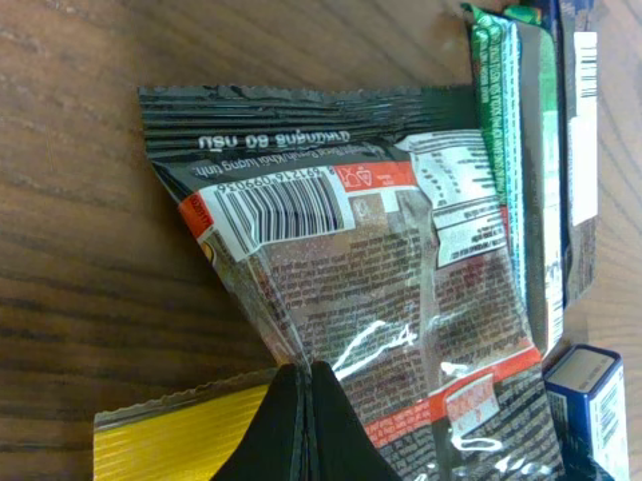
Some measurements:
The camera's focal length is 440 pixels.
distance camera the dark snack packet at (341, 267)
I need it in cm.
9.7 centimeters
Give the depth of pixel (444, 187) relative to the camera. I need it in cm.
11.9 centimeters
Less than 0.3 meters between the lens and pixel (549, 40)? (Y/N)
Y
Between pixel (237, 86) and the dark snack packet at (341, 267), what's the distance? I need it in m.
0.047 meters
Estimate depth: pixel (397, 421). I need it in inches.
4.2 inches
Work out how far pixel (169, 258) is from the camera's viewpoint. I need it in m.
0.090 meters
